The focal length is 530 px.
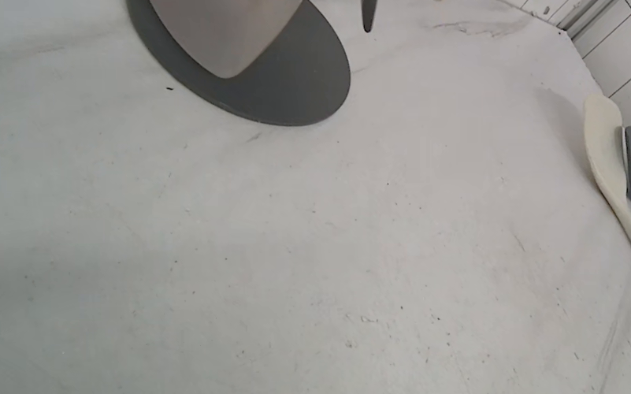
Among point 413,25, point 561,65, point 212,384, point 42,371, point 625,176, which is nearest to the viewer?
point 42,371

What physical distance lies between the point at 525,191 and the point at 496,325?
0.479 ft

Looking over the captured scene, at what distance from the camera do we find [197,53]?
12.24 inches

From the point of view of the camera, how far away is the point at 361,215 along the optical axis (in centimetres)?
32.3

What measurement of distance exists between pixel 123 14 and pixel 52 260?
0.137 m

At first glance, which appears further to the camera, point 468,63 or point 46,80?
point 468,63

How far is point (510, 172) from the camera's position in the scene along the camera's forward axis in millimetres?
437

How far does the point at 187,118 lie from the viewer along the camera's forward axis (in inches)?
11.64

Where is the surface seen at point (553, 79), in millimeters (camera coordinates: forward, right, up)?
(608, 298, 136)

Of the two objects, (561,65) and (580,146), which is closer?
(580,146)

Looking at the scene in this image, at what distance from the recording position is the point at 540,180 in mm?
458

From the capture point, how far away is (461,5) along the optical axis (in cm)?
56.9

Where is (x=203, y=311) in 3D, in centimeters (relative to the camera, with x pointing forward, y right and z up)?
(24.9, -4.2, -4.4)

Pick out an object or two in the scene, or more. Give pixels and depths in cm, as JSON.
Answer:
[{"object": "kitchen utensil rack", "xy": [287, 91], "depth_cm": 33.9}]

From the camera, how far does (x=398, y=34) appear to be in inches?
17.98

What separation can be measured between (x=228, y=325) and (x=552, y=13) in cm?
71.8

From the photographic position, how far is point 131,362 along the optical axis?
22.7 cm

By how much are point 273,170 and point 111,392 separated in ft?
0.413
